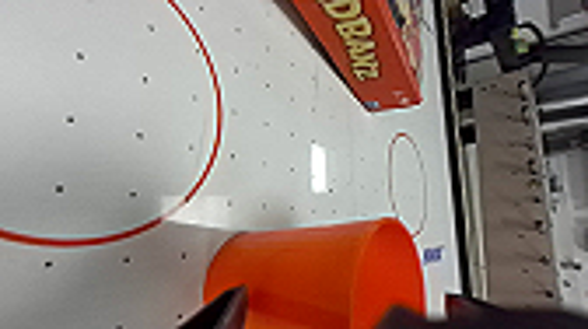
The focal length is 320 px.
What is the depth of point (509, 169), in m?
1.614
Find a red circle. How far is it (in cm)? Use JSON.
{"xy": [113, 131], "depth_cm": 12.6}
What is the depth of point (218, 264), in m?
0.149
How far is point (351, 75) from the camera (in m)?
0.263
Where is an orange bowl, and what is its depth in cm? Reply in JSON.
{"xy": [323, 274], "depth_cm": 11.4}
